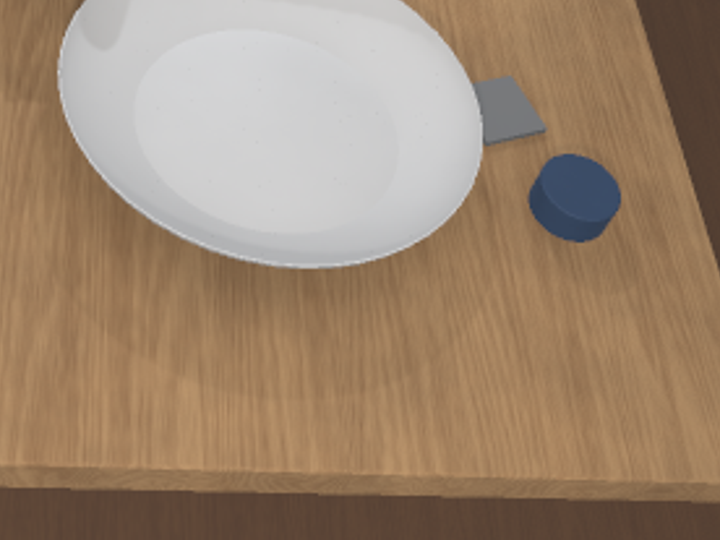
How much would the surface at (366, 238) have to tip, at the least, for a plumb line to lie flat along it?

about 60°

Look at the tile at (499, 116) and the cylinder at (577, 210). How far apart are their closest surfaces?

about 1.4 inches

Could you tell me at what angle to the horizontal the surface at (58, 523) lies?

about 0°

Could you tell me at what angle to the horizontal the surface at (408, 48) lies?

about 36°

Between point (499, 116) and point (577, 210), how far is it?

about 4.1 inches

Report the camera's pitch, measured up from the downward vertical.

about 39°

